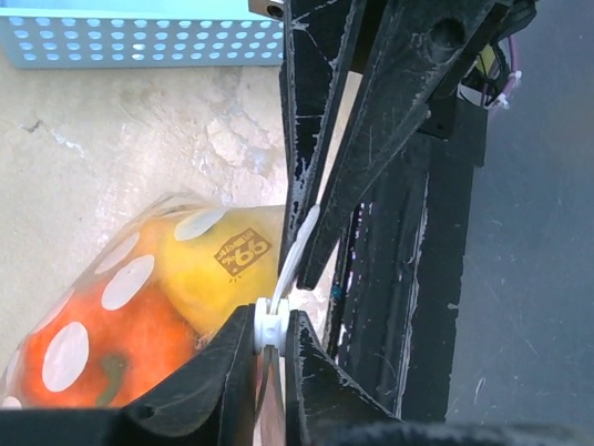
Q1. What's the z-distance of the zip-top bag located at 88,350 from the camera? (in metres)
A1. Somewhere near 0.187 metres.

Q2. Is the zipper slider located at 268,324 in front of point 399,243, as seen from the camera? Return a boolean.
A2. True

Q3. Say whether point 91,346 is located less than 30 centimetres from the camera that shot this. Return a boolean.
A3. True

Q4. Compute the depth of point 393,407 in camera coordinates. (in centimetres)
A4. 39.6 centimetres, roughly.

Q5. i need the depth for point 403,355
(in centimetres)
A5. It's about 40.7 centimetres away.

